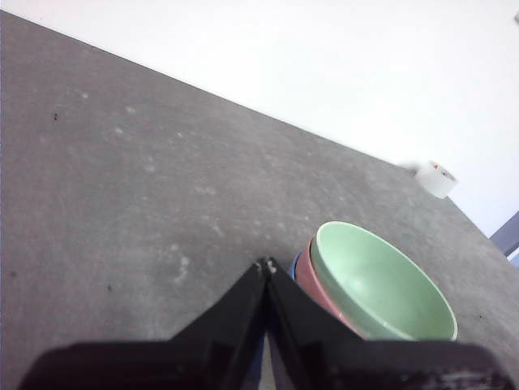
Question: Which is nearer the fingertip pads, the green bowl at [380, 284] or the red bowl at [318, 286]?
Answer: the red bowl

